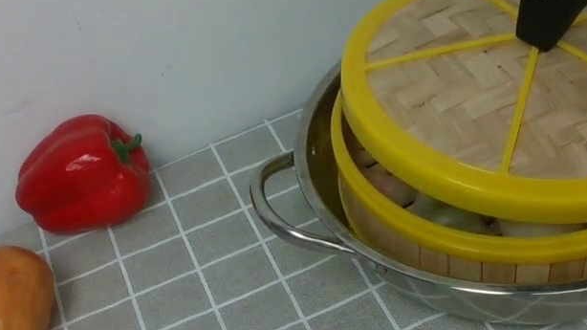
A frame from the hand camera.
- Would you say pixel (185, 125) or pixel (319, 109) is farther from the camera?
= pixel (185, 125)
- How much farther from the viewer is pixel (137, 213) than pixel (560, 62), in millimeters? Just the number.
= 140
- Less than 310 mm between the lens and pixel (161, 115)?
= nope
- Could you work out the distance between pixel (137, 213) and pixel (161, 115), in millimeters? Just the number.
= 78
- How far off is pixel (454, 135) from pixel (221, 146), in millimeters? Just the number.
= 256
